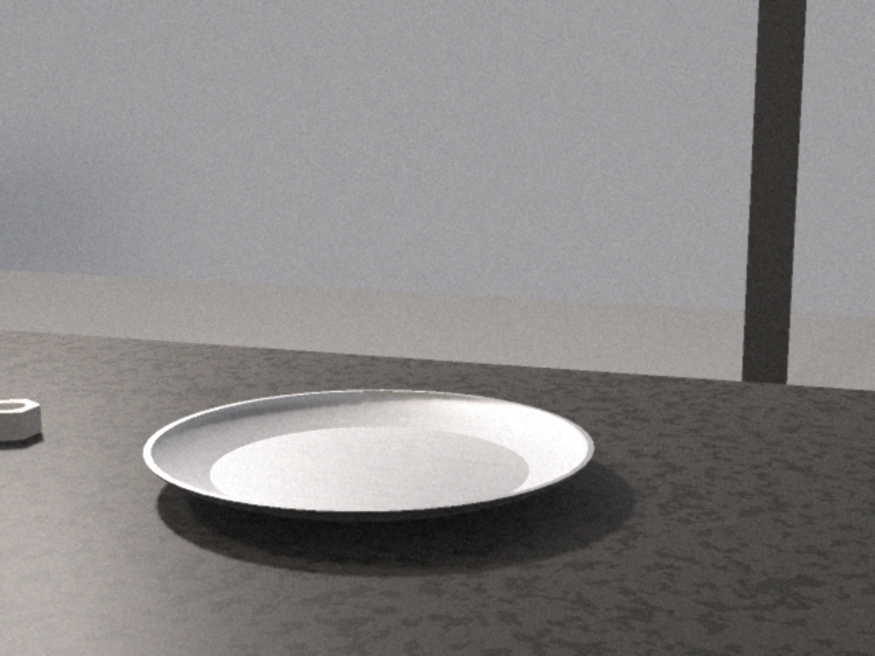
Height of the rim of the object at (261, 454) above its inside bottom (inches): 0.3
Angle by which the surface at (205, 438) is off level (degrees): 23
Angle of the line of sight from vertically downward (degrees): 80
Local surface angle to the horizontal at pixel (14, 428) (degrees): 90
